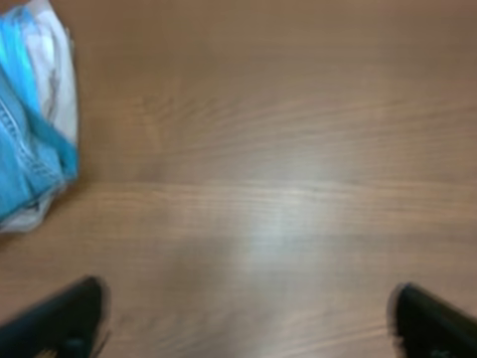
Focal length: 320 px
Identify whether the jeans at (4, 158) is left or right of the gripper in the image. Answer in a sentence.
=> That's left.
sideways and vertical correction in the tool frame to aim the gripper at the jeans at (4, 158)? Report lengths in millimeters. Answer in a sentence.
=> You'd move 230mm to the left and 41mm down.
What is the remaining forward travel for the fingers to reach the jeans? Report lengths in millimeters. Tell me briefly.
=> Roughly 205mm ahead of the tips.
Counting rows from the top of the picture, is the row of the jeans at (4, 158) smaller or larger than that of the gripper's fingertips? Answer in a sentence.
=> The row number is smaller for the jeans at (4, 158).
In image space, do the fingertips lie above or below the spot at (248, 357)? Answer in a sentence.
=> The fingertips appear above the spot at (248, 357) in the picture.
